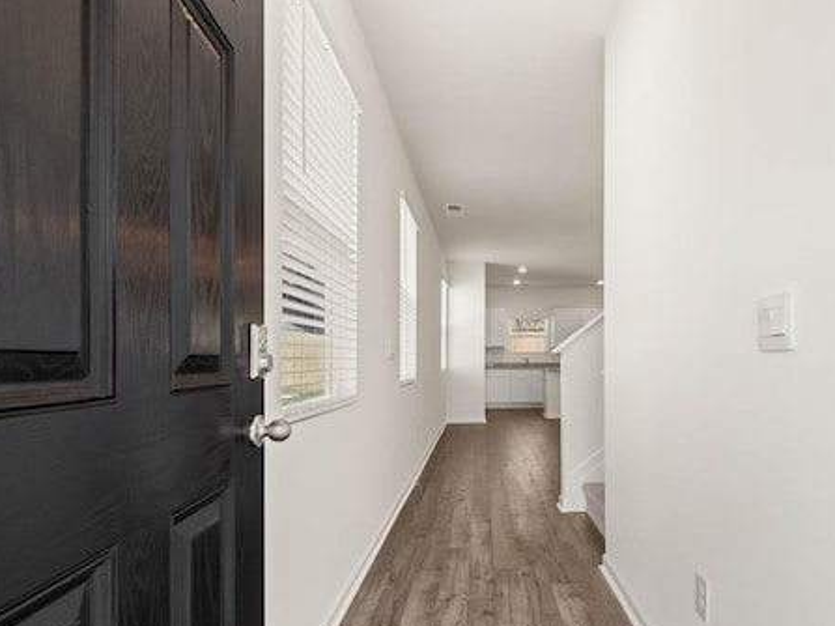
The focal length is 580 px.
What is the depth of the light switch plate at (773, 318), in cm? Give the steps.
Opposite edges: (776, 293), (777, 352)
Physical size ~ 11.9 cm
Size in the image = sqrt((777 - 776)**2 + (352 - 293)**2) = 59 px
Depth = focal length * physical size / size in the image = 580 * 11.9 / 59 = 117.0 cm
